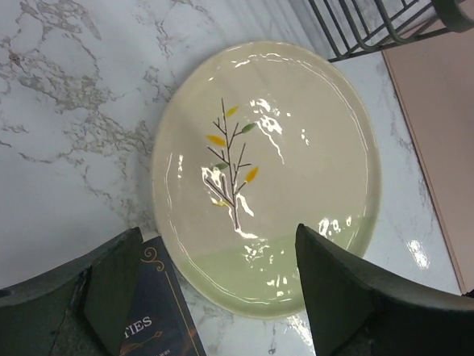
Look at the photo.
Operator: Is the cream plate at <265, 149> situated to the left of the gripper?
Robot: No
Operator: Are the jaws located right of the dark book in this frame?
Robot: Yes
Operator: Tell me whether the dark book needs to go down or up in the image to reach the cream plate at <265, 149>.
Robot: Up
